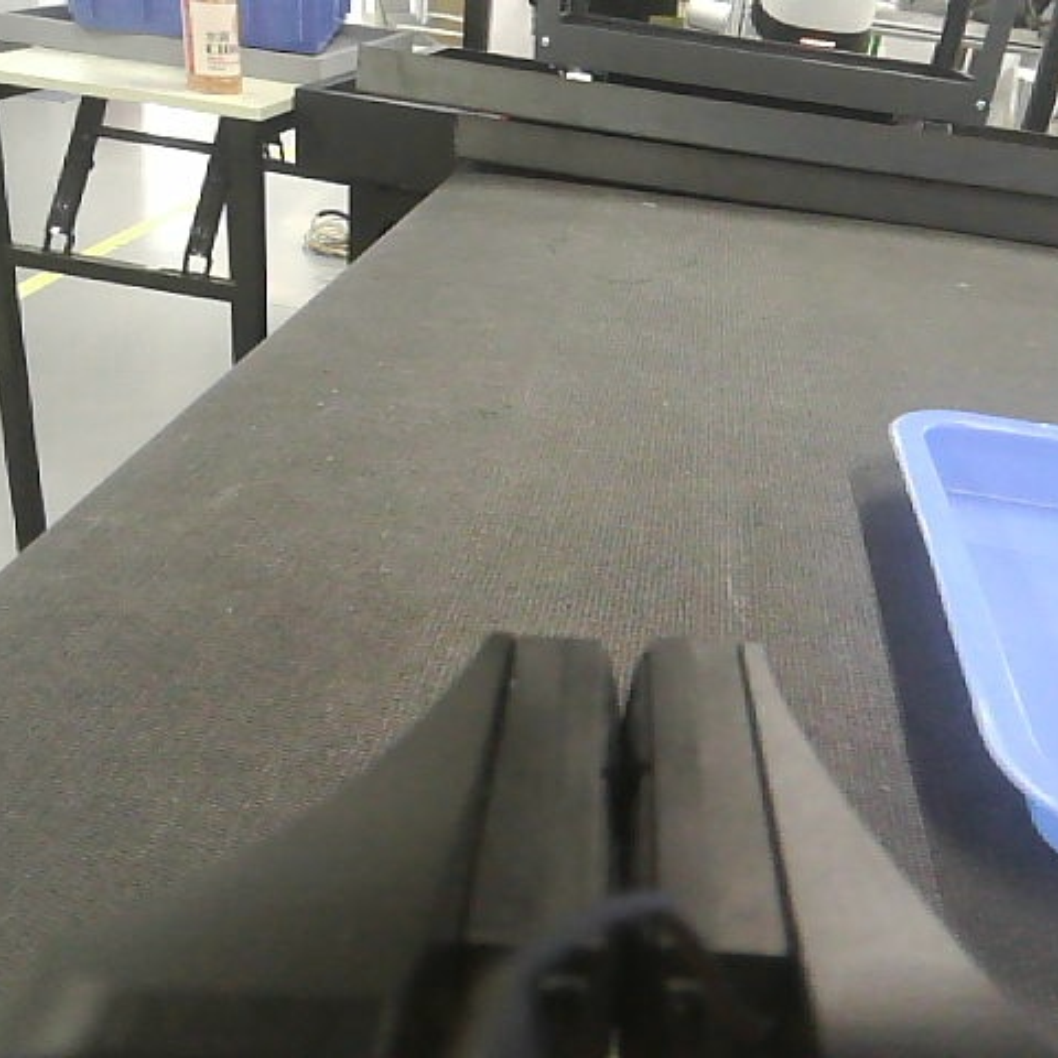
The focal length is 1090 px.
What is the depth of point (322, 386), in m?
0.527
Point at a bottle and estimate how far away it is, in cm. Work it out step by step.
Position in the image: (212, 45)
Endpoints: (183, 49), (238, 45)
Size in the image = √((238 - 183)² + (49 - 45)²) = 55 px
Actual size ≈ 6.0 cm
Depth = focal length · actual size / size in the image = 1090 · 6.0 / 55 = 118.9 cm
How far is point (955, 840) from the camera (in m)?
0.296
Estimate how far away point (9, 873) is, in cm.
25.0
